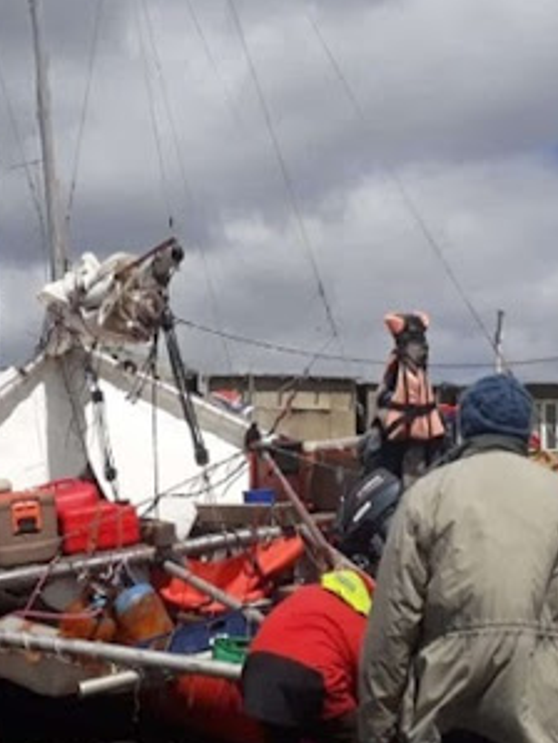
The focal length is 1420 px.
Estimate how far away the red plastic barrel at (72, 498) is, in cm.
835.9
